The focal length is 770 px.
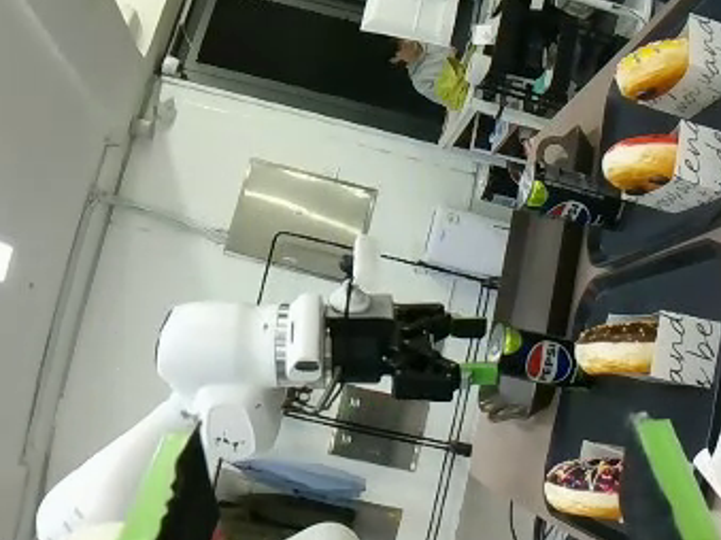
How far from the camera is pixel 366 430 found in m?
3.867

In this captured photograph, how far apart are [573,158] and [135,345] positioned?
3229mm

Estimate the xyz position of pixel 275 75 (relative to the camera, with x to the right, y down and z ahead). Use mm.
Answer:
(-453, -1018, 3947)

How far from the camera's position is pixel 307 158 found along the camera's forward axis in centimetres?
392.9

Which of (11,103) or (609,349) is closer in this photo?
(609,349)

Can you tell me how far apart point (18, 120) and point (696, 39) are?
2.537 metres

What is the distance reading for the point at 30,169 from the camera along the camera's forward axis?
2.772m

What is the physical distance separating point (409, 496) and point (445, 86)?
2127mm

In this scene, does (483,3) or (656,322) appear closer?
(656,322)

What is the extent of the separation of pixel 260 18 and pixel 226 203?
1001 mm

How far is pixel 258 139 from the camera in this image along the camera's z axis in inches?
154.12

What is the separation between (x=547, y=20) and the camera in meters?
2.611

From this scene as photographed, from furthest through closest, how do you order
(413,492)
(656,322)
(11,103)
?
(413,492) → (11,103) → (656,322)

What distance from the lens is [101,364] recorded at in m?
3.780

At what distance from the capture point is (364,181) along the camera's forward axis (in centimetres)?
396.4

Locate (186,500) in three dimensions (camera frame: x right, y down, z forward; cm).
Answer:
(-2.9, 3.9, 12.4)

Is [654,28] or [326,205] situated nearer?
[654,28]

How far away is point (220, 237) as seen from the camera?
12.693 ft

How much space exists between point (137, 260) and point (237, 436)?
322.8cm

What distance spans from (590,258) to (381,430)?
3143 mm

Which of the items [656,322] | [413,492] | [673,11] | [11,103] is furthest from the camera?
[413,492]

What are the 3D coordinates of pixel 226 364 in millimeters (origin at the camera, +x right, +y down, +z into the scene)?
(-133, 95, 755)

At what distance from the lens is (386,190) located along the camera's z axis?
394.9cm
